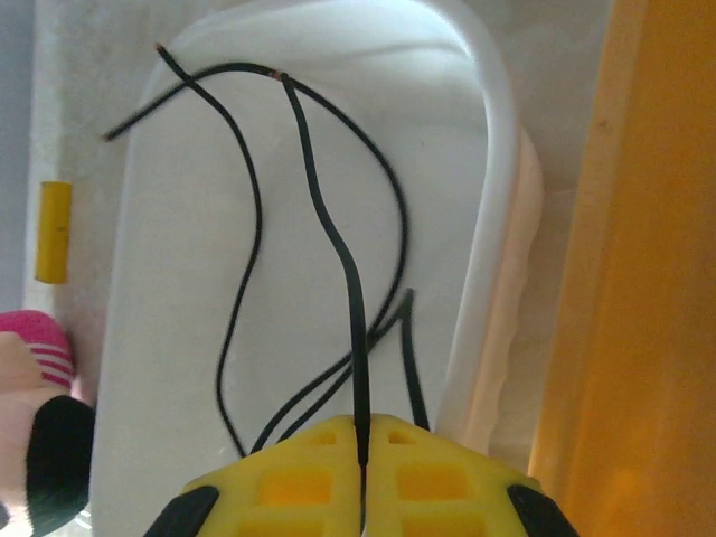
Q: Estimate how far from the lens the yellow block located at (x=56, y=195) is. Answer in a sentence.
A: The yellow block located at (x=56, y=195) sits about 15.0 inches away.
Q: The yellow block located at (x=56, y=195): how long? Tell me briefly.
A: 3.5 inches or so.
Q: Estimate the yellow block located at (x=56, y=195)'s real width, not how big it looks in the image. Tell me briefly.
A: Roughly 1.1 inches.
